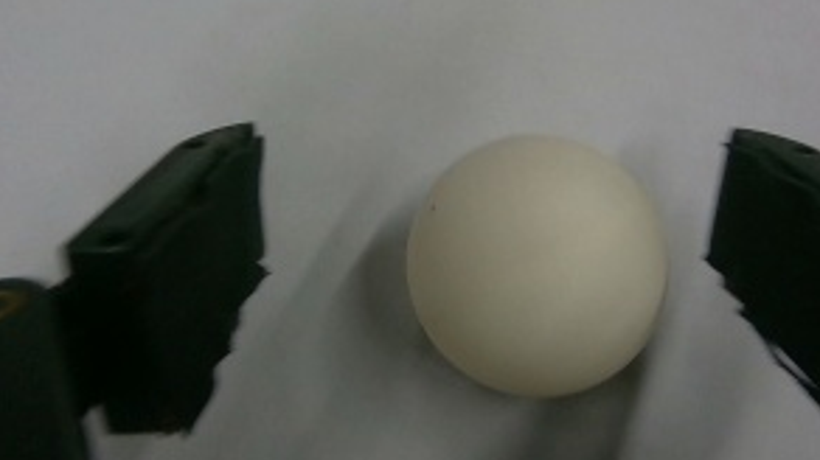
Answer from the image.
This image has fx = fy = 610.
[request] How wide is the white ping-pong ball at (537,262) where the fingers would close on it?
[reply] 3.6cm
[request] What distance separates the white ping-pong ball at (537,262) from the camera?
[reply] 7.8cm
